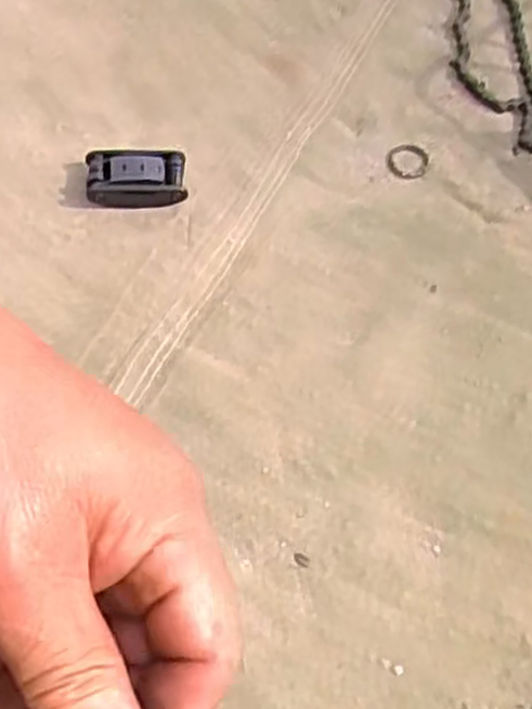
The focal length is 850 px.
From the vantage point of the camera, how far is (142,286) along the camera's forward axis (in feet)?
2.355

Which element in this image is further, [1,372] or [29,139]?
[29,139]

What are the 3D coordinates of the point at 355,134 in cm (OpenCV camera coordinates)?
(7.8, -19.4, 78.5)

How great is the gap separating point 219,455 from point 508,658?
0.261 metres

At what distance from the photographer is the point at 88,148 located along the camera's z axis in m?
0.752

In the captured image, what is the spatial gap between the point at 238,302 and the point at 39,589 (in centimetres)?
54.0

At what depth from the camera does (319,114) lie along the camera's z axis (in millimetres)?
787

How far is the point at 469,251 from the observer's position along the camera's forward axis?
74.7cm

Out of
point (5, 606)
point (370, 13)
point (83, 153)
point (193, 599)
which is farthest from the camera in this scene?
point (370, 13)

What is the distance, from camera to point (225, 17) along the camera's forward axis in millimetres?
828

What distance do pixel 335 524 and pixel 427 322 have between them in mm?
189

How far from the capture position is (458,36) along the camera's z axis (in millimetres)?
818

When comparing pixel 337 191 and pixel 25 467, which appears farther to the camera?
pixel 337 191

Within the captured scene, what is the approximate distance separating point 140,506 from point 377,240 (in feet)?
1.897

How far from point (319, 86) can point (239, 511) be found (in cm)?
39.7

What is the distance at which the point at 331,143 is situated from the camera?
0.781 meters

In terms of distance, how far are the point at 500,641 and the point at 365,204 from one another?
1.239ft

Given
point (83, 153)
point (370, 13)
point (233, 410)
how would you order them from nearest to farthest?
point (233, 410), point (83, 153), point (370, 13)

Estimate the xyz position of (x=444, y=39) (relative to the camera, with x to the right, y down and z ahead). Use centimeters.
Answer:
(16.0, -28.5, 81.9)

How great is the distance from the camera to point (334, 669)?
0.608 m

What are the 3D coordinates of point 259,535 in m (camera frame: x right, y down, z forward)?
(-0.006, 0.140, 0.647)

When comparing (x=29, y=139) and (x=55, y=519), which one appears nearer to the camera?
(x=55, y=519)

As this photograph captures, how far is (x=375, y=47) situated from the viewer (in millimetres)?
818
